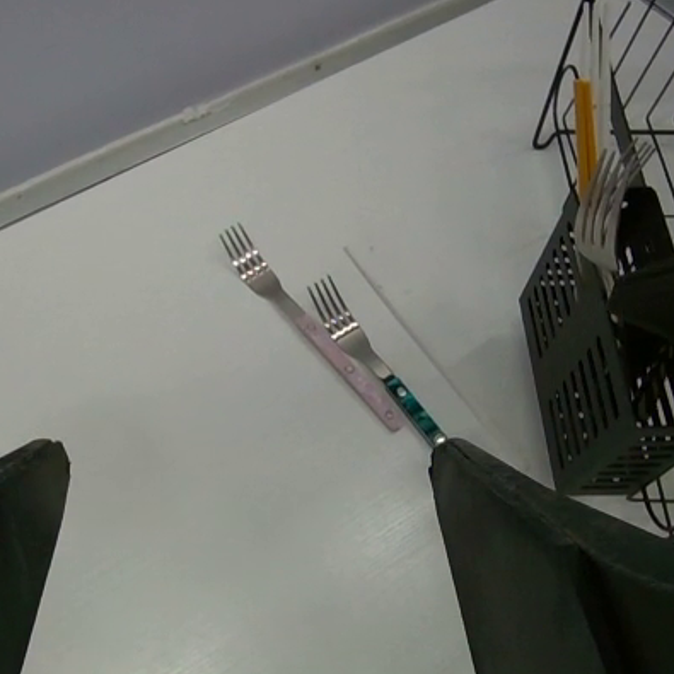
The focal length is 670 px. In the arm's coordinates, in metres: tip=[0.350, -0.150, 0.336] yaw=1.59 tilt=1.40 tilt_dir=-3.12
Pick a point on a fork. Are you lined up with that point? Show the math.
Fork: pixel (248, 261)
Spot straight below the gripper: (269, 644)
Error right in the image ≈ -0.017 m
Error up in the image ≈ 0.298 m
Image right, in the arm's axes = (cos(yaw), sin(yaw)) = (cos(1.59), sin(1.59)) = (-0.019, 1.000)
Image up, in the arm's axes = (-sin(yaw), cos(yaw)) = (-1.000, -0.019)
Move = error right × image right + error up × image up = -0.017 × (-0.019, 1.000) + 0.298 × (-1.000, -0.019) = (-0.298, -0.023) m
New position = tip + move = (0.350, -0.150) + (-0.298, -0.023) = (0.052, -0.173) m
Length of the move = √((-0.298)² + (-0.023)²) = 0.299 m
Lined up (within 0.02 m)? 0.299 ≥ 0.02, so no
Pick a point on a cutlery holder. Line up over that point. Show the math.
Cutlery holder: pixel (628, 406)
Spot straight below the gripper: (269, 644)
Error right in the image ≈ 0.185 m
Error up in the image ≈ 0.091 m
Image right, in the arm's axes = (cos(yaw), sin(yaw)) = (cos(1.59), sin(1.59)) = (-0.019, 1.000)
Image up, in the arm's axes = (-sin(yaw), cos(yaw)) = (-1.000, -0.019)
Move = error right × image right + error up × image up = 0.185 × (-0.019, 1.000) + 0.091 × (-1.000, -0.019) = (-0.095, 0.183) m
New position = tip + move = (0.350, -0.150) + (-0.095, 0.183) = (0.255, 0.033) m
Length of the move = √((-0.095)² + 0.183²) = 0.206 m
Already lined up (within 0.02 m)? 0.206 ≥ 0.02, so no
